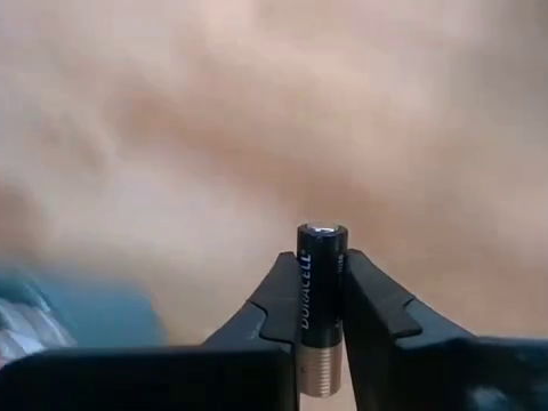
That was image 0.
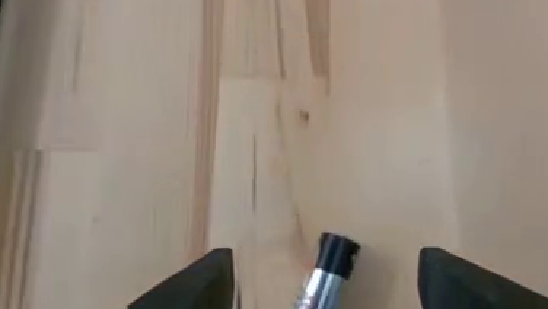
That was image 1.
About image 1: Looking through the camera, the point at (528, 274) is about fifteen centimetres away.
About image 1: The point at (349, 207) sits sixteen centimetres from the camera.
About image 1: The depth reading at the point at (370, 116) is seventeen centimetres.
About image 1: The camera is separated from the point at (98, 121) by eighteen centimetres.
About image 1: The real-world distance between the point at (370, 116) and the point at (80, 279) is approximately eleven centimetres.
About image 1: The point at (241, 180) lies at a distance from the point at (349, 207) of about four centimetres.
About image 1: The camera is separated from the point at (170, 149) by seventeen centimetres.
